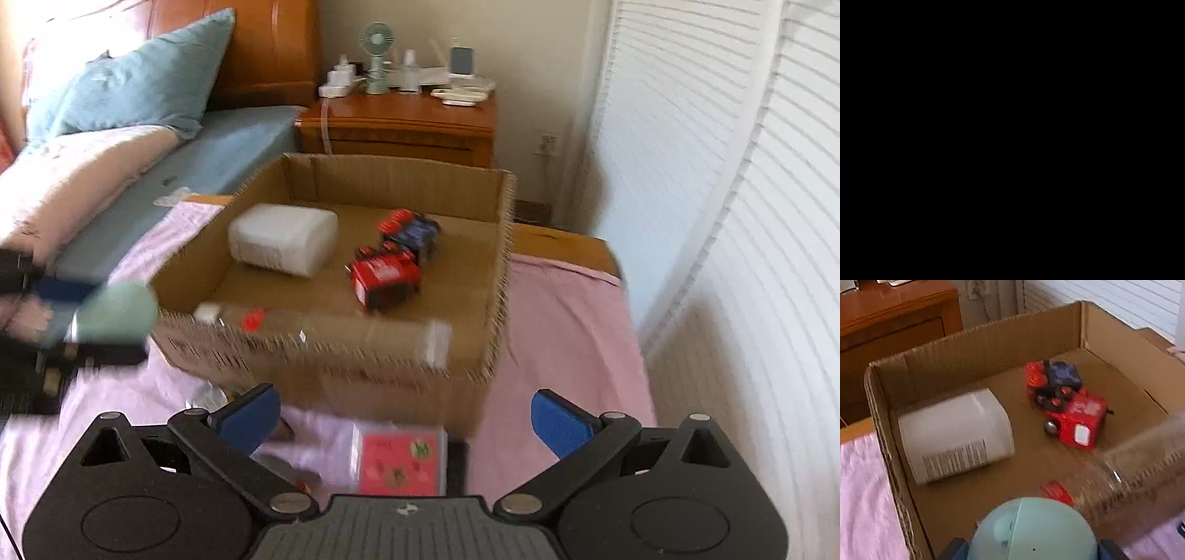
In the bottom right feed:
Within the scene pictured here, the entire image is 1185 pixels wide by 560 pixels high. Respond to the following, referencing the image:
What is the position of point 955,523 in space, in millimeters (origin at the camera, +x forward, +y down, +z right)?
(280, 75, -43)

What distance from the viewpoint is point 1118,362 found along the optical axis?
0.406 meters

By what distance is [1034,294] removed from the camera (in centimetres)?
125.4

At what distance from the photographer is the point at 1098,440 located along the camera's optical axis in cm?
33.1

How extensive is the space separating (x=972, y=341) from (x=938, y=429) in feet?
0.447

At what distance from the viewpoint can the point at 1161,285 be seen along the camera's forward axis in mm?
734

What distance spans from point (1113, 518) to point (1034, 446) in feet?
0.388

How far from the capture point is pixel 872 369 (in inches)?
14.15

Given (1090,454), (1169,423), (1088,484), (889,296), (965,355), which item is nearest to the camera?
(1088,484)

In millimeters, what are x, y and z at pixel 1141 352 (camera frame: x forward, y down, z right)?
(361, -67, 123)

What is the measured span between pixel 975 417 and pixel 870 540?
0.131 meters

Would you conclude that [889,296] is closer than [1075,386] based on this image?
No

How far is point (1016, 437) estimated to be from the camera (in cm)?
34.5

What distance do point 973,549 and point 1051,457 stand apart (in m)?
0.189

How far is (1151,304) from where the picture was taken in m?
0.789

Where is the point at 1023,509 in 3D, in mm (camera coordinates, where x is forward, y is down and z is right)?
(145, 34, 4)

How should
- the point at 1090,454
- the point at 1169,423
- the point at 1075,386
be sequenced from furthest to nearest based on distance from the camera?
the point at 1075,386
the point at 1090,454
the point at 1169,423

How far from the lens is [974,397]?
1.056 feet

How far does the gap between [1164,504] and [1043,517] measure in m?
0.146

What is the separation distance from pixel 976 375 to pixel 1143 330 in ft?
0.829

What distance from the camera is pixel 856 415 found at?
90.9cm

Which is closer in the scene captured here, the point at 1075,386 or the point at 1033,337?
the point at 1075,386

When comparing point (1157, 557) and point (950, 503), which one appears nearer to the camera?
point (1157, 557)
